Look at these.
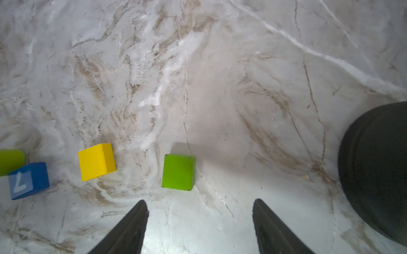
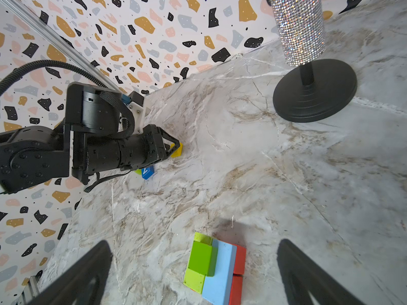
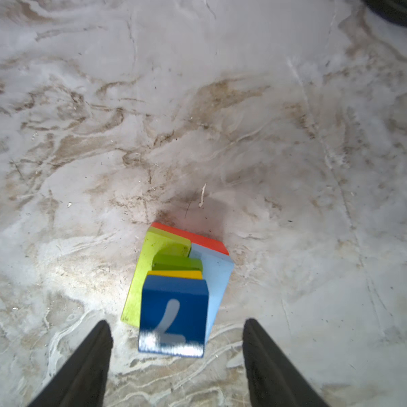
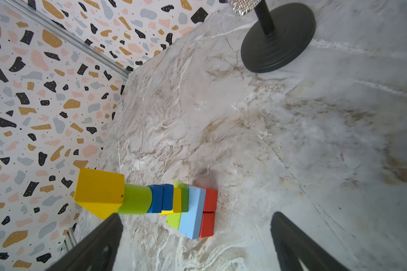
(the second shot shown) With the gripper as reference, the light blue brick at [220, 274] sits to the right.
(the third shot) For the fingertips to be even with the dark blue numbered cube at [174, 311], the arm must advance 7 mm.
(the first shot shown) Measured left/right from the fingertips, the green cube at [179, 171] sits 19 mm left.
